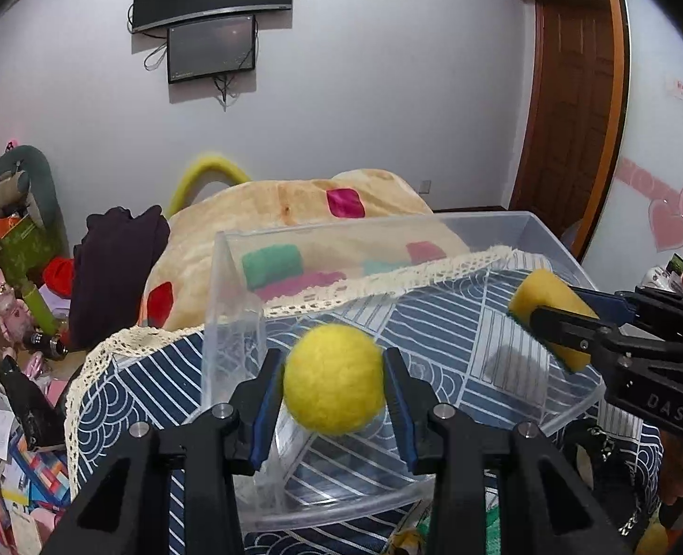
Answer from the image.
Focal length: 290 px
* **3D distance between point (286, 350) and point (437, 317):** 12 cm
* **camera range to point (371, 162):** 155 cm
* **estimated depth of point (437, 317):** 22 cm
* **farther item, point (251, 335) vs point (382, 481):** point (251, 335)
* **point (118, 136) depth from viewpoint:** 95 cm
